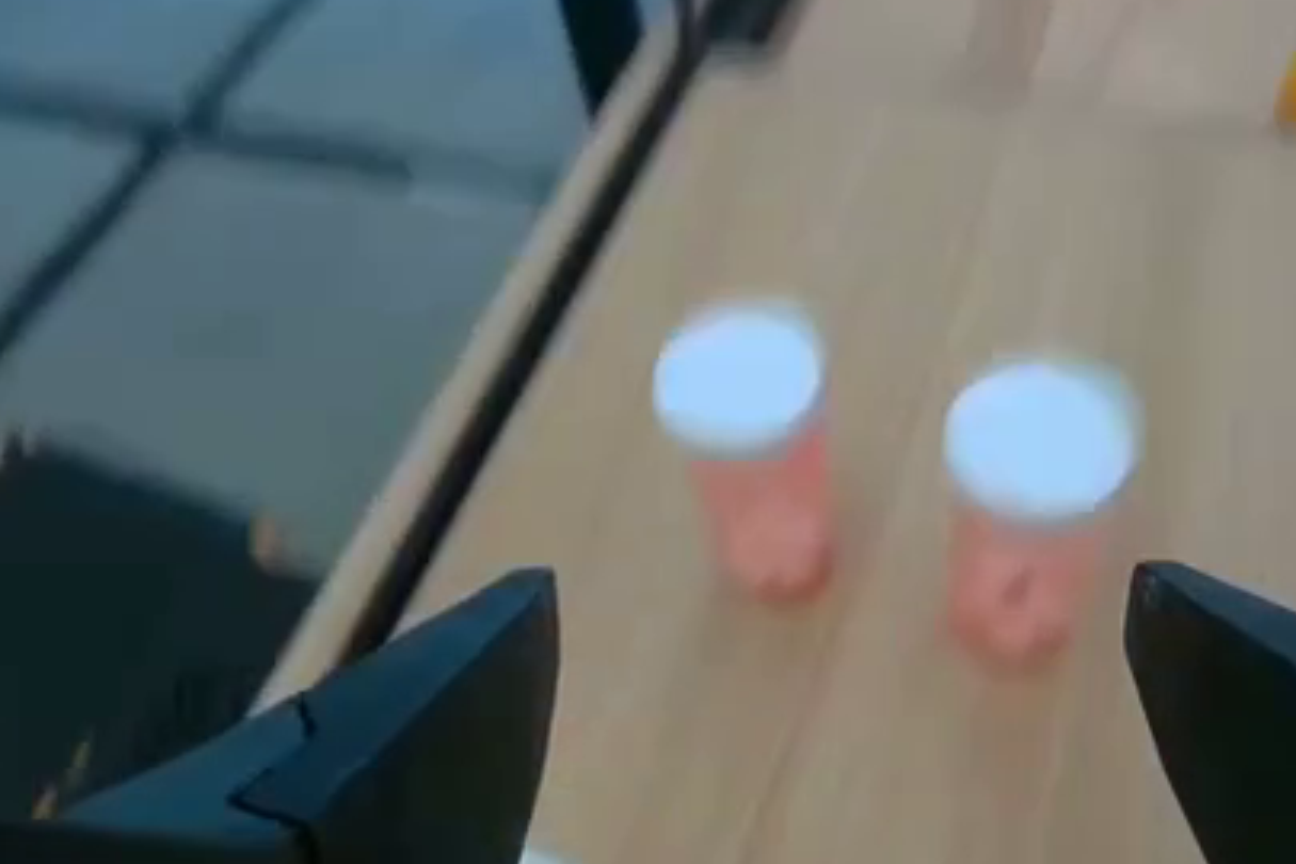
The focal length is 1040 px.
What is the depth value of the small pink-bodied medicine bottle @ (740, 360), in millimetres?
162 millimetres
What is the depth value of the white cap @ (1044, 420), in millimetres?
149 millimetres
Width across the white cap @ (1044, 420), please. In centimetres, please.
2.7 centimetres
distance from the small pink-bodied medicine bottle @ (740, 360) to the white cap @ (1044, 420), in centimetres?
4.7 centimetres
